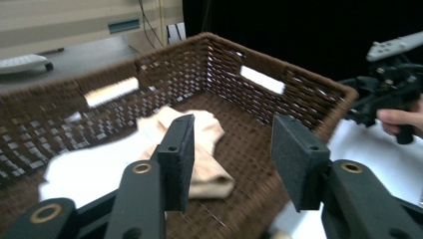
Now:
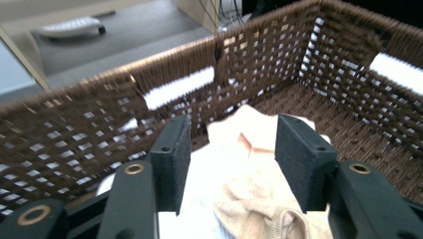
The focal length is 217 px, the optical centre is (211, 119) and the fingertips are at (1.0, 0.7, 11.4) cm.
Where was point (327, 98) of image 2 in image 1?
[226, 99]
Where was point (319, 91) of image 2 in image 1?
[221, 95]
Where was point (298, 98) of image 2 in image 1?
[206, 100]
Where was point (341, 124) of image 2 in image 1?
[234, 115]
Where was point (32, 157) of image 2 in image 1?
out of view
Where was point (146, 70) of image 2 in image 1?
[85, 77]
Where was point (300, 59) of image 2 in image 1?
[205, 74]
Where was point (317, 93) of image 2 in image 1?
[221, 96]
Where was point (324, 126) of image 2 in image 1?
[222, 117]
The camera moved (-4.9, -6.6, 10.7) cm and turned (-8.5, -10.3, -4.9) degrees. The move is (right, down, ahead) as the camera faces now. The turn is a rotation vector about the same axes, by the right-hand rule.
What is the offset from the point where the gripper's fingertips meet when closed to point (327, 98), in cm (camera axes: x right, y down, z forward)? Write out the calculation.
In image 1: (226, 99)
Lens distortion: small
Corrected for the turn = (226, 99) rotated by (8.5, 10.3, 4.9) degrees = (270, 68)
Parallax in x = 270 - 327 = -57 px
Pixels from centre = 270 - 211 = 59 px
Depth = (focal length * move right - pixels from centre * move ahead) / parallax = (217 * (-4.9) - 59 * 10.7) / (-57) = (-1063.3 - 631.3) / (-57) = -1694.6 / (-57) = 29.7 cm
Right of the camera ≈ 16.0 cm
Down from the camera ≈ -3.0 cm
From the fingertips = (right, down, depth) - fingertips = (16.0, -3.0, 29.7) - (1.0, 0.7, 11.4) = (15.0, -3.7, 18.3) cm
Between the fingers? no
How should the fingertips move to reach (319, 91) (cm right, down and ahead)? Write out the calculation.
In image 1: (221, 95)
Lens distortion: small
Corrected for the turn = (221, 95) rotated by (8.5, 10.3, 4.9) degrees = (265, 63)
Parallax in x = 265 - 319 = -54 px
Pixels from centre = 265 - 211 = 54 px
Depth = (focal length * move right - pixels from centre * move ahead) / parallax = (217 * (-4.9) - 54 * 10.7) / (-54) = (-1063.3 - 577.8) / (-54) = -1641.1 / (-54) = 30.4 cm
Right of the camera = (x - centre x) * depth / focal length = (319 - 211) * 30.4 / 217 = 15.1 cm
Down from the camera = (y - centre y) * depth / focal length = (91 - 119) * 30.4 / 217 = -3.9 cm
From the fingertips = (right, down, depth) - fingertips = (15.1, -3.9, 30.4) - (1.0, 0.7, 11.4) = (14.1, -4.6, 19.0) cm
Between the fingers? no
